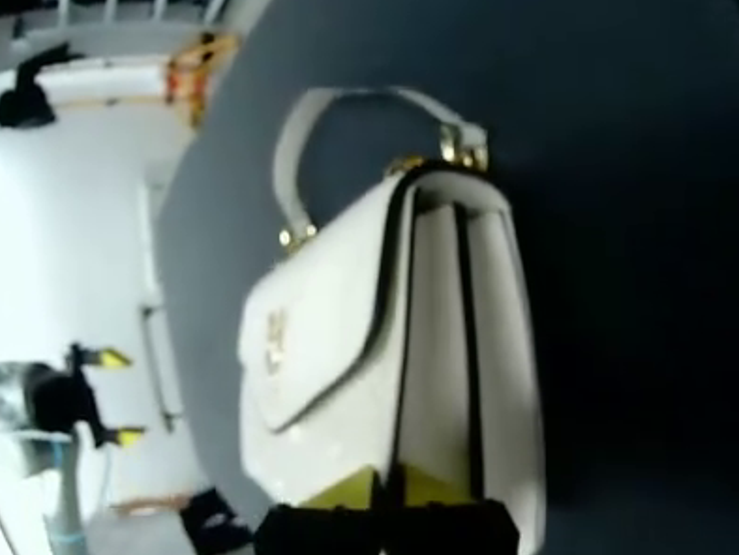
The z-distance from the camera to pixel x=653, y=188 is 0.10 meters.
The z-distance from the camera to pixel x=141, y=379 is 2.37 meters.
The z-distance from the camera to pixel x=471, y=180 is 0.13 meters.
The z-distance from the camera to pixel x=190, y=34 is 2.87 meters.
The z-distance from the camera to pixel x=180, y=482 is 2.42 meters.
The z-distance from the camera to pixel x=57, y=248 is 2.10 meters.
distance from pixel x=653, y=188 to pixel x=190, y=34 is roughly 3.93 meters
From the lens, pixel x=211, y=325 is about 0.56 meters away.
